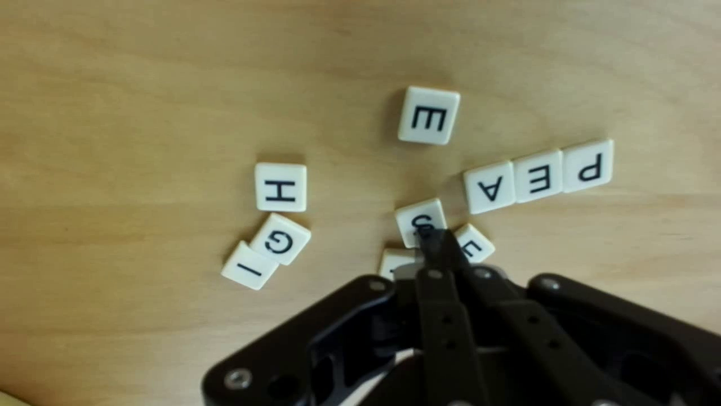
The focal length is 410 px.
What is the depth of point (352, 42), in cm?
13.3
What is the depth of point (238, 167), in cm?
15.4
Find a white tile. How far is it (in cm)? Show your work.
Position in the image: (431, 103)
Edges: (425, 143), (432, 89)
Span in the image = √((432 - 425)² + (143 - 89)²) = 54 px
Actual span ≈ 1.9 cm
Distance = focal length × actual span / span in the image = 410 × 1.9 / 54 = 14.4 cm
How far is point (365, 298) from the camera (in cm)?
11.4
